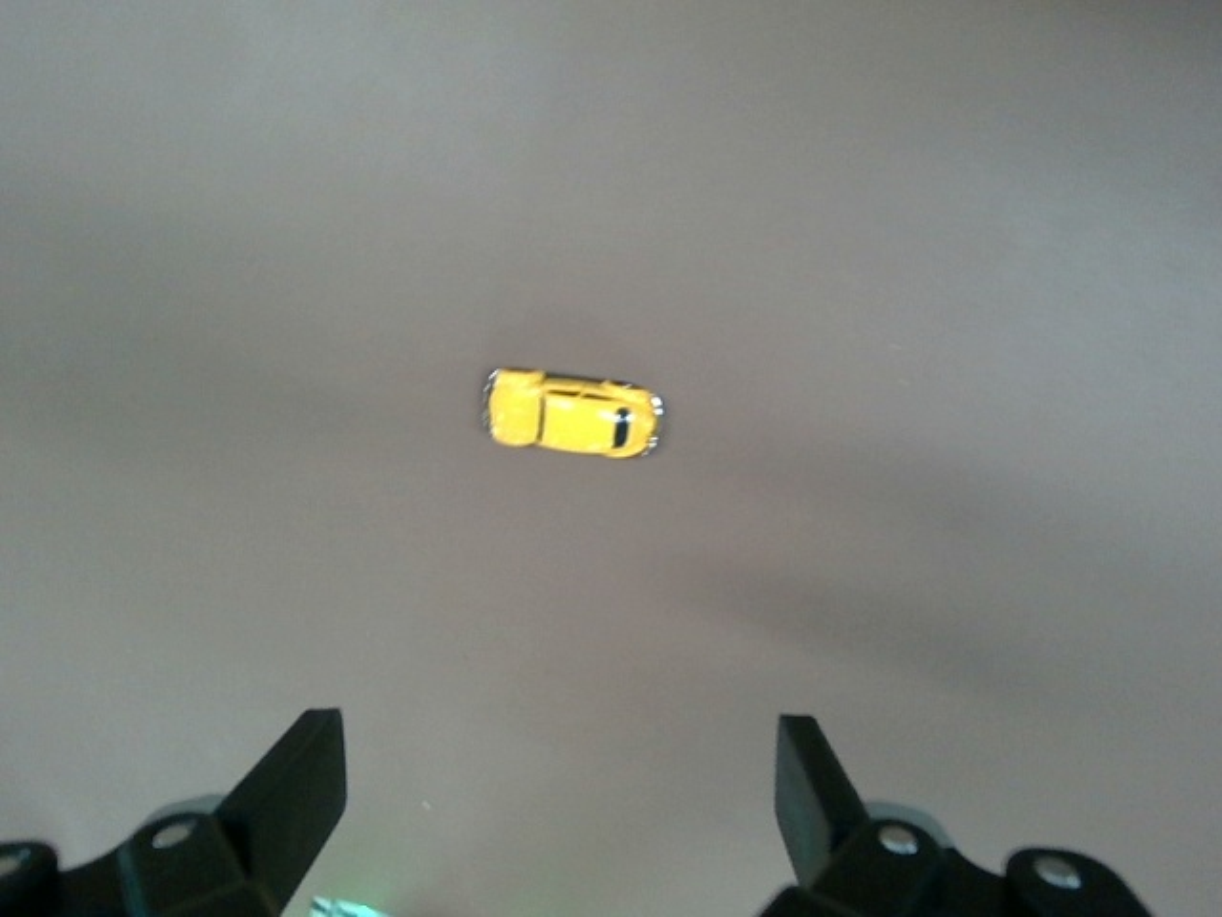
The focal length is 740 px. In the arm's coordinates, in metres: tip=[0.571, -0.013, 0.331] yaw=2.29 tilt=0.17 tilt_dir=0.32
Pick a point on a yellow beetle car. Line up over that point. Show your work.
Yellow beetle car: pixel (583, 415)
Going straight down, the gripper lands at: (625, 428)
Error right in the picture: about -0.025 m
Error up in the picture: about 0.009 m
Picture right, in the arm's axes = (cos(yaw), sin(yaw)) = (cos(2.29), sin(2.29)) = (-0.659, 0.752)
Picture up, in the arm's axes = (-sin(yaw), cos(yaw)) = (-0.752, -0.659)
Move = error right * picture right + error up * picture up = -0.025 * (-0.659, 0.752) + 0.009 * (-0.752, -0.659) = (0.010, -0.025) m
Target = tip + move = (0.571, -0.013) + (0.010, -0.025) = (0.581, -0.038) m
Distance to move = sqrt(0.010^2 + (-0.025)^2) = 0.027 m
Lined up before moving (within 0.02 m)? 0.027 >= 0.02, so no
